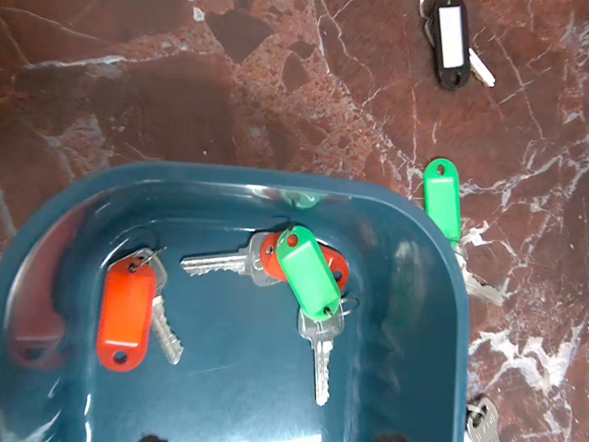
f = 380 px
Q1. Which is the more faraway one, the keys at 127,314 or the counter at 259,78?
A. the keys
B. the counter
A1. B

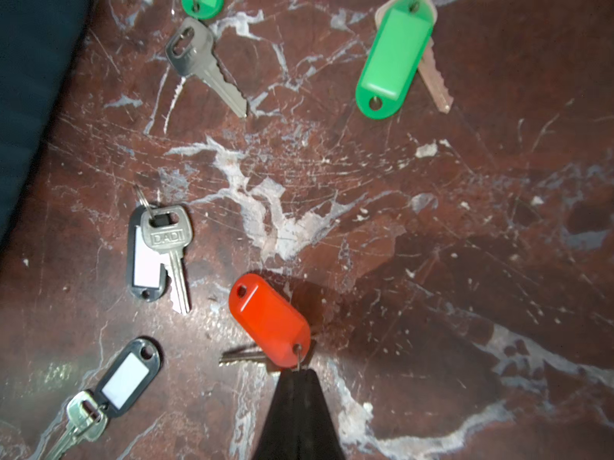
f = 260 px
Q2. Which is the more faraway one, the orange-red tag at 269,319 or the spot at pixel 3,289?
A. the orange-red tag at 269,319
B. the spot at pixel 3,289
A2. B

